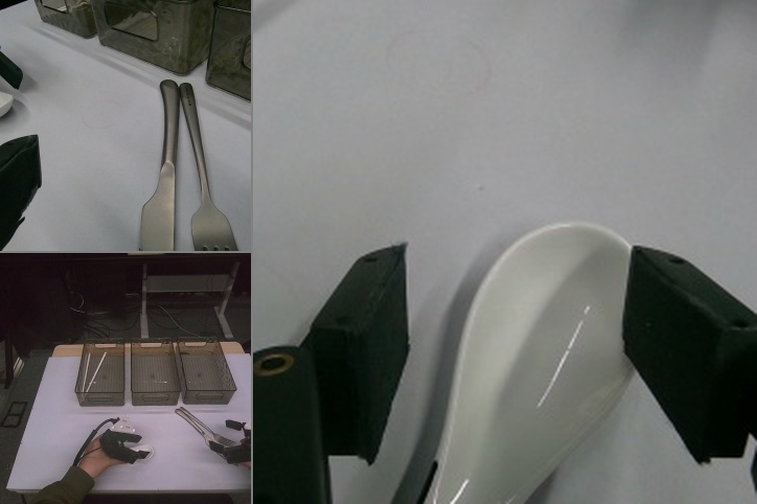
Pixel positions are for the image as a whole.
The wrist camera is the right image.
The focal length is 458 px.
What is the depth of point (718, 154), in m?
0.178
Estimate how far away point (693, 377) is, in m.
0.073
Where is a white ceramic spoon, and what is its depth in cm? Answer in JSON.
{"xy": [537, 368], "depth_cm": 10.1}
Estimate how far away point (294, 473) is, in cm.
4.7
